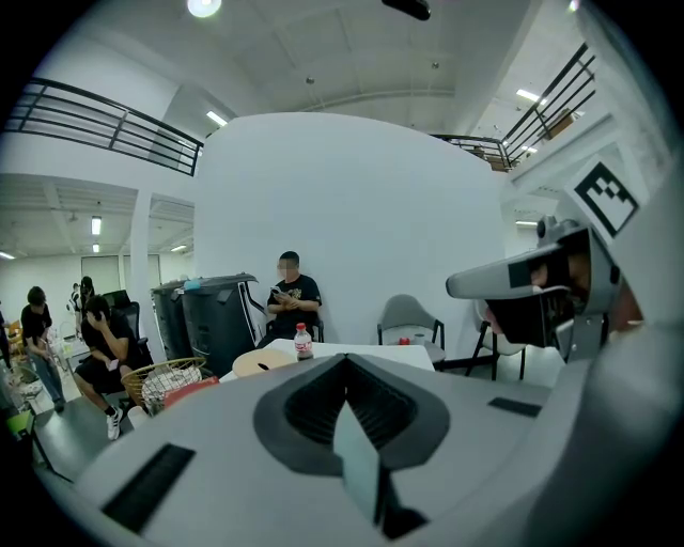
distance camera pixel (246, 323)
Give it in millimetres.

Somewhere near 1260 millimetres.

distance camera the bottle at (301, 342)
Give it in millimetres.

Somewhere near 520 millimetres.

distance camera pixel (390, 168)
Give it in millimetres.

Somewhere near 1305 millimetres.

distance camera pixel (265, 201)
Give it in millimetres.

Somewhere near 1620 millimetres.

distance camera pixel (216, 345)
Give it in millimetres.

Somewhere near 1014 millimetres.

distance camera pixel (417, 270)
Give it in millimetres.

Somewhere near 1343 millimetres.

